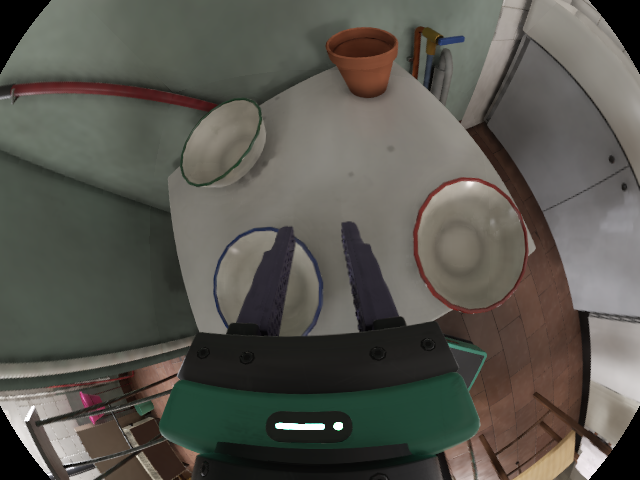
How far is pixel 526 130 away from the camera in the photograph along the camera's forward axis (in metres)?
0.555

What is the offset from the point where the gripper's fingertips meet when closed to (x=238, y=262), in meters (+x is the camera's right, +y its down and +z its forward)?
(-0.111, 0.036, 0.117)

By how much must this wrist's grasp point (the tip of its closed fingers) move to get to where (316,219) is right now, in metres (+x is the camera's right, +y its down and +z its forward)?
(-0.003, -0.024, 0.134)

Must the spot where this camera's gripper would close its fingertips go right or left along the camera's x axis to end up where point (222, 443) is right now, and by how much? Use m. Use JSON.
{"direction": "left", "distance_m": 0.019}

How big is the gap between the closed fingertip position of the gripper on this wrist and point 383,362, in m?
0.126

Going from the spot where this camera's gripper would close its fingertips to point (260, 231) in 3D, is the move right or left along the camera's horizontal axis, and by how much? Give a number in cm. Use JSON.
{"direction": "left", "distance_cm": 7.1}

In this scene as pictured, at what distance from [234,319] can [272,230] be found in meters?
0.131

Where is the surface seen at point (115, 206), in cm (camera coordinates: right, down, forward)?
(-54.2, -8.9, 38.9)

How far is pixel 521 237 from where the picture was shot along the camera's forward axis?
0.578ft

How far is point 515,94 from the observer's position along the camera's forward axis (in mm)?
498

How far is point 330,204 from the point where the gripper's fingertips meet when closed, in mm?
140

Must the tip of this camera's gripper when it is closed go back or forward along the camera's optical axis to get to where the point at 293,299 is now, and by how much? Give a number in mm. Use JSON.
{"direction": "forward", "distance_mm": 120}

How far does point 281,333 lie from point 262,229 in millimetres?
135

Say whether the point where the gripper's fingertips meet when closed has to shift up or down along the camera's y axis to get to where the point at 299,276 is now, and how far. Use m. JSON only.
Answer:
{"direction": "down", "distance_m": 0.054}

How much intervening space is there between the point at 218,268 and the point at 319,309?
143mm

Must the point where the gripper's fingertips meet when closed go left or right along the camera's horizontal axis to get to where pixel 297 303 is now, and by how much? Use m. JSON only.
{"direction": "left", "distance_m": 0.029}

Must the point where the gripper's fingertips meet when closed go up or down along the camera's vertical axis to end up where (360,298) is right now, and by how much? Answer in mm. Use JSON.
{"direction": "down", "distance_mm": 30}

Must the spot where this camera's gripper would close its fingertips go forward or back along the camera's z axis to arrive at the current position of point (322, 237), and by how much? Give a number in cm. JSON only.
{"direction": "forward", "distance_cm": 12.7}

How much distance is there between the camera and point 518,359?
657 mm

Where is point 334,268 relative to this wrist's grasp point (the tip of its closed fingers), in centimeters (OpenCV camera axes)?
(2.1, 4.3, 11.7)
